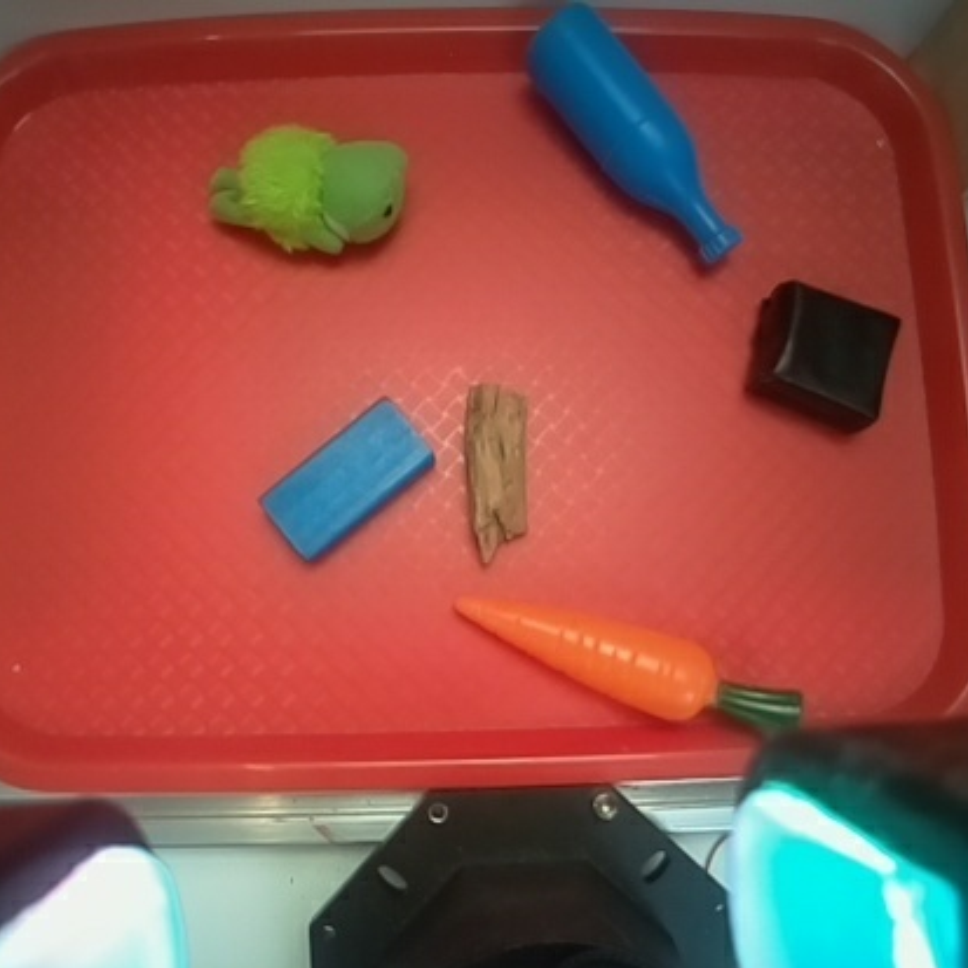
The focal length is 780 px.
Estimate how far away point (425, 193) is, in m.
0.305
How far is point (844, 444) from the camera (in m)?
0.303
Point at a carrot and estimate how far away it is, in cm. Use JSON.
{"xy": [657, 673], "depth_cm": 27.9}
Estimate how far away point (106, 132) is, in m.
0.303
